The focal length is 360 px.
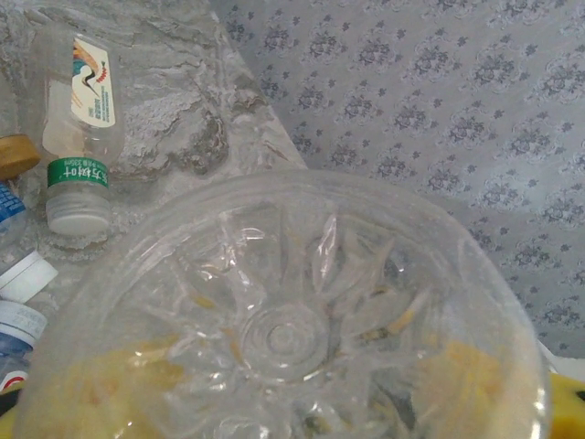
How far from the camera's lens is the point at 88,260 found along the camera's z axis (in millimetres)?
284

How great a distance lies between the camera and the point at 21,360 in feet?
0.642

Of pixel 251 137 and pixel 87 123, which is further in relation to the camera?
pixel 251 137

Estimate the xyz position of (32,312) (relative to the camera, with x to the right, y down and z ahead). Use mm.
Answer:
(-157, 55, 210)

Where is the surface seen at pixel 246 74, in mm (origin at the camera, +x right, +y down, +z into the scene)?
(-79, -227, 557)

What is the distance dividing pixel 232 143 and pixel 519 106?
403 millimetres

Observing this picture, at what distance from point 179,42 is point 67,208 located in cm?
31.3

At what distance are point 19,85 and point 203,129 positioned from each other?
18.6 centimetres

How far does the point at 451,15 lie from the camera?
0.492 meters

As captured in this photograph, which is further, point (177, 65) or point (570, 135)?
point (570, 135)

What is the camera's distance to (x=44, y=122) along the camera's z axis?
0.928 feet

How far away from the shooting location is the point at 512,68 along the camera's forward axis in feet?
1.592

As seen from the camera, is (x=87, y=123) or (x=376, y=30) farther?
(x=376, y=30)

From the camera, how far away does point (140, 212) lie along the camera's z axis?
1.096 feet

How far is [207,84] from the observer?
47.5 cm

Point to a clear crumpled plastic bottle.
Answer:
[283, 338]

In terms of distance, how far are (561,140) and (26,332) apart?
0.624 meters

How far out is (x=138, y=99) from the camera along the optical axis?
0.381 meters
